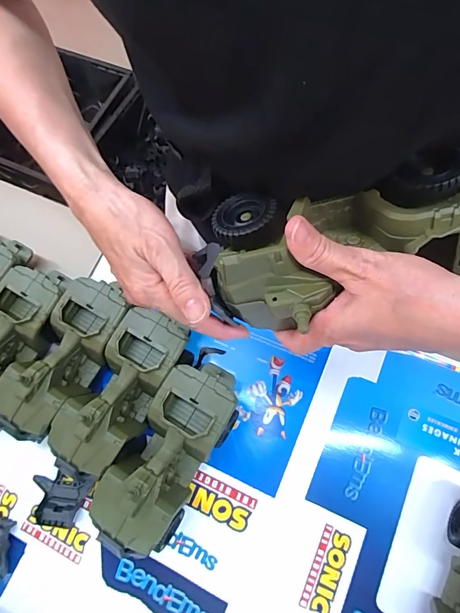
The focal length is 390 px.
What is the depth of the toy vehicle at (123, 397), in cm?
43.5
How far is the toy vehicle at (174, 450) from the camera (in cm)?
40.7
